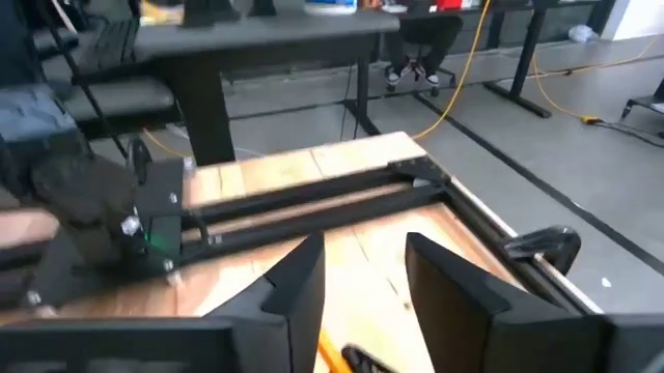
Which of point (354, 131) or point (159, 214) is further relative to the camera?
point (354, 131)

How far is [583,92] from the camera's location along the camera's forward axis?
2797 mm

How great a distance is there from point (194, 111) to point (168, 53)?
0.349ft

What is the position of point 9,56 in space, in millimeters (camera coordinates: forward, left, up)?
(220, 215, 87)

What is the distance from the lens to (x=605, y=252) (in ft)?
4.678

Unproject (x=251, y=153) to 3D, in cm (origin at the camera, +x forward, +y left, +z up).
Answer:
(210.3, 53.8, 21.8)

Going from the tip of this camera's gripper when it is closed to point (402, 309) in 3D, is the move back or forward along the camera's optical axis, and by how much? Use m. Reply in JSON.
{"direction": "forward", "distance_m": 0.189}

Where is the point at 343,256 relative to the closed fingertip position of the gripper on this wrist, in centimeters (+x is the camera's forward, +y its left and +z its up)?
(24.0, 0.4, -5.1)

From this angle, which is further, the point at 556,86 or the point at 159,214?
the point at 556,86

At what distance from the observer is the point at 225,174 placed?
47.1 centimetres

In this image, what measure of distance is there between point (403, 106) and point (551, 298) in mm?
2498

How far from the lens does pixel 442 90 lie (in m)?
2.924

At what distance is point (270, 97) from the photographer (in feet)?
9.305

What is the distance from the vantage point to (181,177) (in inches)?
16.87

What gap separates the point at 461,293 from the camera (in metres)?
0.068

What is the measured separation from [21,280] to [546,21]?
16.273 feet

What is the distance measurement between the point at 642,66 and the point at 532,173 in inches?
103.03

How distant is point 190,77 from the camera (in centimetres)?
55.3

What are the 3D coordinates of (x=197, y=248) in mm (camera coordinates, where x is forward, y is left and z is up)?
(340, 142, -60)

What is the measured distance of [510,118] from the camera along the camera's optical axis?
2465mm

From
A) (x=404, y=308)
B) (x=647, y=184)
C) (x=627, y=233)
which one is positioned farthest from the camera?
(x=647, y=184)

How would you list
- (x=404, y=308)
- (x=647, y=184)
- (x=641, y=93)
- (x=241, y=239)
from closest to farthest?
(x=404, y=308) → (x=241, y=239) → (x=647, y=184) → (x=641, y=93)

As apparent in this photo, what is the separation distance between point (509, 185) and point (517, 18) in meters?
2.711

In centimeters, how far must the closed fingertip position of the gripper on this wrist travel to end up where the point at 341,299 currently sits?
21.5

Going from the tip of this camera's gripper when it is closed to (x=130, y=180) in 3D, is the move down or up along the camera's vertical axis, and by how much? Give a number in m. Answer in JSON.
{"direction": "up", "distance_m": 0.025}

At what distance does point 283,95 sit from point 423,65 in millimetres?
1177

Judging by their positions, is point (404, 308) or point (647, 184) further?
point (647, 184)
